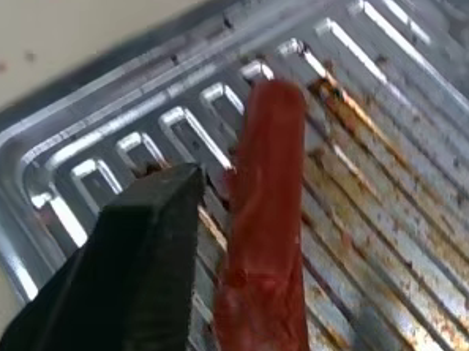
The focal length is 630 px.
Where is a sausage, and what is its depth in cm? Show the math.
Pixel: (258, 310)
Opposite edges: (215, 297), (304, 293)
Span in pixels = sqrt((304 - 215)^2 + (297 - 293)^2) = 89 px
Real span: about 1.8 cm
Distance from the camera = focal length * real span / span in pixels = 630 * 1.8 / 89 = 12.7 cm
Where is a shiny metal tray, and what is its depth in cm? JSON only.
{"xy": [423, 83], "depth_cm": 17.5}
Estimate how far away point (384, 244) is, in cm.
15.2
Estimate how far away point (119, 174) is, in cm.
15.4
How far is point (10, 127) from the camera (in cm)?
15.0
